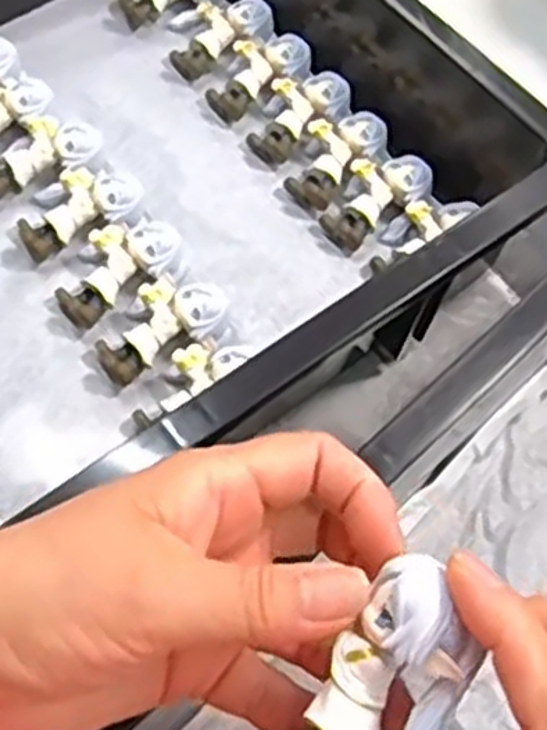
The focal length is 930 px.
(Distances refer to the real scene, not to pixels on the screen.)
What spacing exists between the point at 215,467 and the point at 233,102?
299 millimetres

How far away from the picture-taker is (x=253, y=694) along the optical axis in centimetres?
26.9

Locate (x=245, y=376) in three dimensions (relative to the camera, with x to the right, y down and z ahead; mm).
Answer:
(-10, 4, 346)

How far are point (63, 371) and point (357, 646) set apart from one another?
23.3 cm

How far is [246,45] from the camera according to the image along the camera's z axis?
509 mm

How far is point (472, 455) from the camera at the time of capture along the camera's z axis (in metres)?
0.412

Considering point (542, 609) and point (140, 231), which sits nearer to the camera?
point (542, 609)

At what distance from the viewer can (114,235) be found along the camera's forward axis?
0.452 meters

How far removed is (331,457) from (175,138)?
276mm

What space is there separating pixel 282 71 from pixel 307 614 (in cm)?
34.3

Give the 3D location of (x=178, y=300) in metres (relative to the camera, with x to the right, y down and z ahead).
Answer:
(-0.044, -0.030, 0.432)

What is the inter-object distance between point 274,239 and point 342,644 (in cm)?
26.5

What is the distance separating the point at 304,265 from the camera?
0.474 metres

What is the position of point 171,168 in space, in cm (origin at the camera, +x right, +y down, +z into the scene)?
(-5.4, -10.4, 48.6)

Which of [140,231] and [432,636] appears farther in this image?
[140,231]

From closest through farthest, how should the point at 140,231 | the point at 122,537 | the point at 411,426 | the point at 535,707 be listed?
the point at 535,707, the point at 122,537, the point at 411,426, the point at 140,231

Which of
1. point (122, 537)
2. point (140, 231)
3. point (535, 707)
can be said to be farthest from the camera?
point (140, 231)

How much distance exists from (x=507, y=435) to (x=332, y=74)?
215 millimetres

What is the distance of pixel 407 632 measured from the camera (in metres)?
0.234

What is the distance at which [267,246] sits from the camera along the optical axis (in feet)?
1.542

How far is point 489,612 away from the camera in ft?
0.738

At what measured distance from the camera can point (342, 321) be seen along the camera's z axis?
1.176 ft

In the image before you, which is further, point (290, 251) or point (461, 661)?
point (290, 251)
